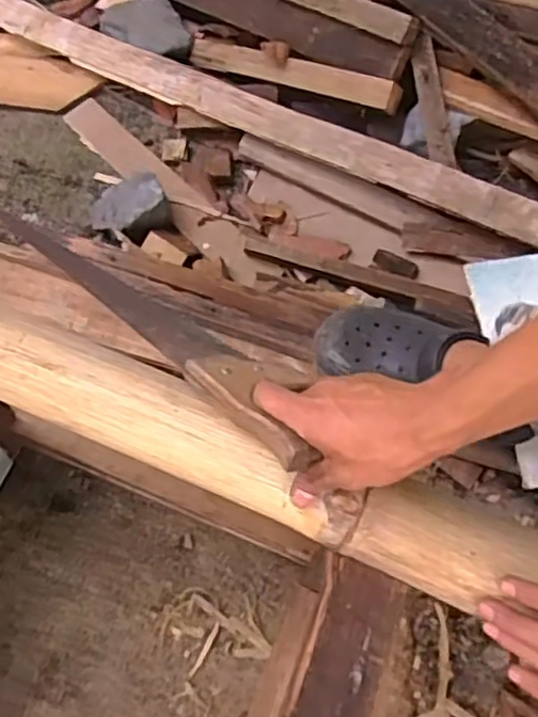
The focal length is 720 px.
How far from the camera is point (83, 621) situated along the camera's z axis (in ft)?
2.858

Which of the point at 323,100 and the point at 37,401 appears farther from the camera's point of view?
the point at 323,100

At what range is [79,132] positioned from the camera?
1.074 metres

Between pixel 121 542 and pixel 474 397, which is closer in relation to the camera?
pixel 474 397

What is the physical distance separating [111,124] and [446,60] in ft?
1.695

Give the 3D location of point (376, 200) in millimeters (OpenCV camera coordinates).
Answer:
(154, -230, 1025)

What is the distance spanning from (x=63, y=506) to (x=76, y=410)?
0.408 meters

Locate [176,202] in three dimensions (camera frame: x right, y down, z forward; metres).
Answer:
(-0.138, -0.235, 1.053)

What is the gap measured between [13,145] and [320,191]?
1.562 feet

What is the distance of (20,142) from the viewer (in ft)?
3.498

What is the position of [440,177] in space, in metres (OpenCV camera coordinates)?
(0.234, -0.249, 0.971)

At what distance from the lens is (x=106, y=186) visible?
1.054 meters

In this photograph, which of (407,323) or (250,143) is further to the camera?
(250,143)

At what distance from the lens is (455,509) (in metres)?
0.548

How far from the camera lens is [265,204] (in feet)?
3.413

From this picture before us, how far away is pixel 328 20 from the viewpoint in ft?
3.261

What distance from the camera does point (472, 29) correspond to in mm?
980

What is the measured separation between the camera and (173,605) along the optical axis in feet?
2.889

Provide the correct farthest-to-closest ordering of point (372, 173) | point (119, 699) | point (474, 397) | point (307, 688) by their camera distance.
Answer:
point (372, 173), point (119, 699), point (307, 688), point (474, 397)

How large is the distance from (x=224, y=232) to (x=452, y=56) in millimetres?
421

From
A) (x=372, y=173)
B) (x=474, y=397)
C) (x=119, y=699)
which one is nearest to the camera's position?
(x=474, y=397)

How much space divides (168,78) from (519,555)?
2.693 feet

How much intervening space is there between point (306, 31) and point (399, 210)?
0.299 metres
